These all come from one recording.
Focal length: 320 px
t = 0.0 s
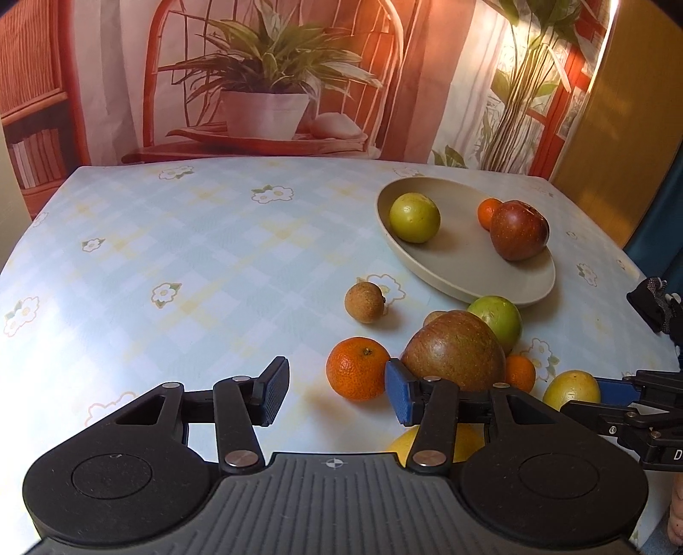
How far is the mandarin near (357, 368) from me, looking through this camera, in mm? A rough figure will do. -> 165 millimeters
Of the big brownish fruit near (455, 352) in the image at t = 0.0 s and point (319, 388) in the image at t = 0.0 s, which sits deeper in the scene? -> Point (319, 388) in the image at t = 0.0 s
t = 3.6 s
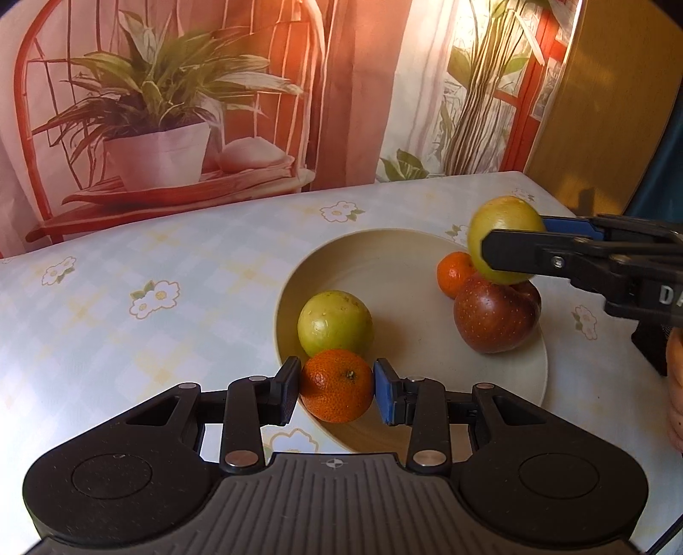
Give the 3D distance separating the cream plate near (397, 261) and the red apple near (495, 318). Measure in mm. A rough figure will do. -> 106 millimeters
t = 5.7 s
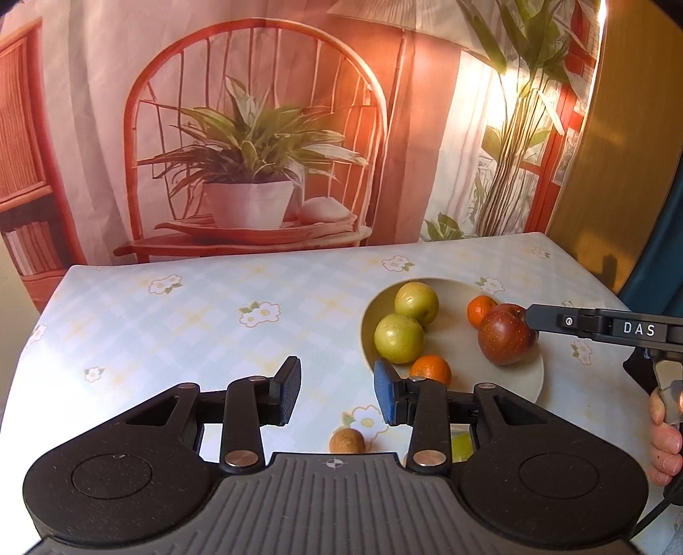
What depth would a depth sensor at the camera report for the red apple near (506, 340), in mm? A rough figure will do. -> 262 millimeters
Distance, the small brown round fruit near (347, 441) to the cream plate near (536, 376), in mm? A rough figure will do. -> 198 millimeters
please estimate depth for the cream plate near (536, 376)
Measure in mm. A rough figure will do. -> 262 millimeters
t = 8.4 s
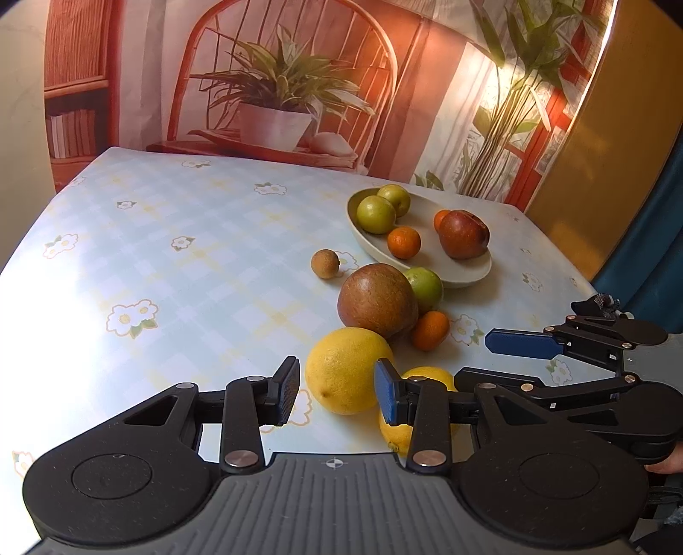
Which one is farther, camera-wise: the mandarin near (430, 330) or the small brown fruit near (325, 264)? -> The small brown fruit
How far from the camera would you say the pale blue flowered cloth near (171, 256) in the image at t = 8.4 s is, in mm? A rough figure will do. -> 277 millimeters
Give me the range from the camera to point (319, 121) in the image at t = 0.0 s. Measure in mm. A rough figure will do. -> 475 millimeters
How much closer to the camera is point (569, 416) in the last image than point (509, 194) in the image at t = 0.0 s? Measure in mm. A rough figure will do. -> 333 millimeters
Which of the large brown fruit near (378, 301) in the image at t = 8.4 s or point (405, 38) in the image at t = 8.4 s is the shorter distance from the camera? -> The large brown fruit near (378, 301) in the image at t = 8.4 s
